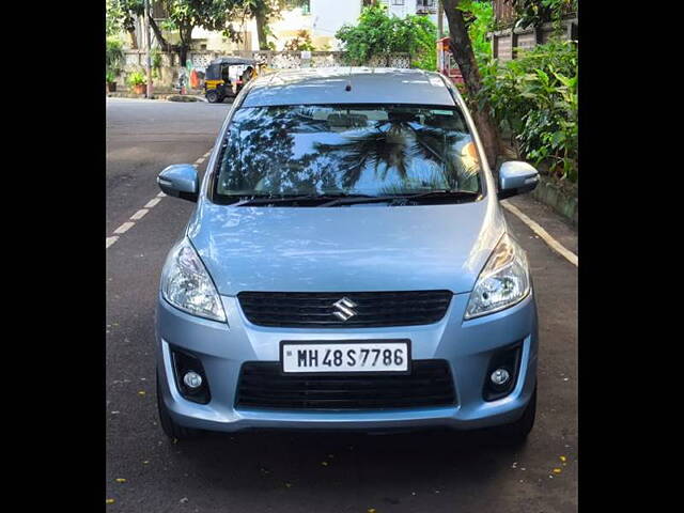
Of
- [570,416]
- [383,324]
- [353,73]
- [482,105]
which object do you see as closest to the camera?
[383,324]

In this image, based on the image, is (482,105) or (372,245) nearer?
(372,245)

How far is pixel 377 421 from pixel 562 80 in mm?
9842

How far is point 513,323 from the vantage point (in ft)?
14.0

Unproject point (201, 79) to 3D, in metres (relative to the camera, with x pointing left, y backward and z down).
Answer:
(7.33, -54.19, -9.23)

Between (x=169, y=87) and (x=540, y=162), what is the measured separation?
45325 millimetres

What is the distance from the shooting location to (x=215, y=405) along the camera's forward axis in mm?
4223

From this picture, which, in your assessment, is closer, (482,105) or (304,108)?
(304,108)

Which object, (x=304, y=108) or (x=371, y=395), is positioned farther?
(x=304, y=108)

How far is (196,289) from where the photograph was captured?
437 cm

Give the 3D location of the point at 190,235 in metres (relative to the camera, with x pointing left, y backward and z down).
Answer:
(0.69, -4.74, -0.10)

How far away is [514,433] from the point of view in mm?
4652

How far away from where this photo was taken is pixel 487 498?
416cm

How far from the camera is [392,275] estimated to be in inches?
166

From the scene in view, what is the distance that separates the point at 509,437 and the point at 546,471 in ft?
0.92

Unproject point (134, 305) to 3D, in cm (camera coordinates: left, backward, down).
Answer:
(154, -767, 36)

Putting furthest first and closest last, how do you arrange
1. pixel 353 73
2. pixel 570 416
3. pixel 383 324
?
pixel 353 73, pixel 570 416, pixel 383 324

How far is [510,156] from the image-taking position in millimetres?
16766

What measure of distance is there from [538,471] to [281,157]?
80.7 inches

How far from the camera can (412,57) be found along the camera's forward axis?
51.0 meters

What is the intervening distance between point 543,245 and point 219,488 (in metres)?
6.33

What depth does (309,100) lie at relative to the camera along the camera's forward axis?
5.76 metres

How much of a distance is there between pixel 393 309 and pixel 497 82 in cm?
1245
